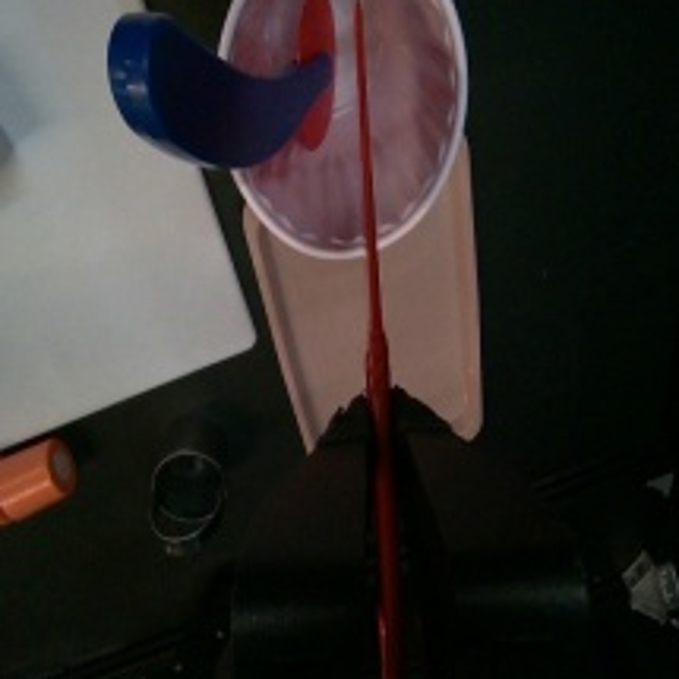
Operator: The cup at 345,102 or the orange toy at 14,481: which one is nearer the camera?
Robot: the cup
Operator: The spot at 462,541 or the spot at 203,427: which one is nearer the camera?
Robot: the spot at 462,541
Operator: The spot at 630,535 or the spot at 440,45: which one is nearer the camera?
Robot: the spot at 440,45
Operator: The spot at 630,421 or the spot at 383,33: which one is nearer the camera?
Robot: the spot at 383,33
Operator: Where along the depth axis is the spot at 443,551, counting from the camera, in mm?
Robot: ~76 millimetres
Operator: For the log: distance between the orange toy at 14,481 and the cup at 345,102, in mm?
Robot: ~301 millimetres
